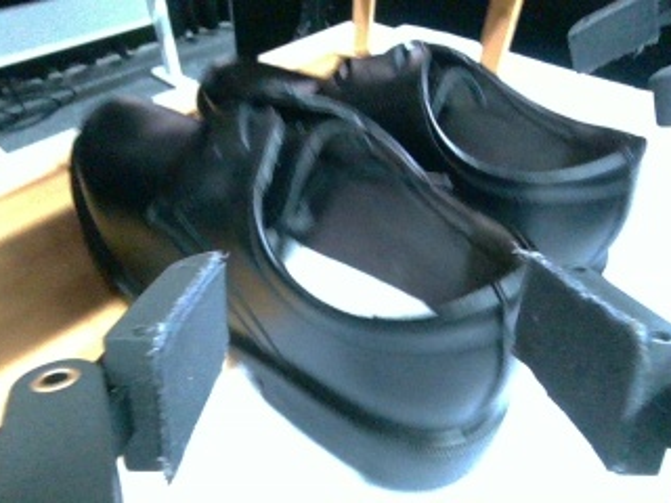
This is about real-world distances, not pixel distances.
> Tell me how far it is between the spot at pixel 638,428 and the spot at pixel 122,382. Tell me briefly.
Roughly 7.2 cm.
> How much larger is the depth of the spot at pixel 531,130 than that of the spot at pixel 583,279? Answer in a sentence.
The spot at pixel 531,130 is farther by 10.1 cm.
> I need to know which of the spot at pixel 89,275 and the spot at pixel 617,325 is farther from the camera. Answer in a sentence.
The spot at pixel 89,275 is deeper.
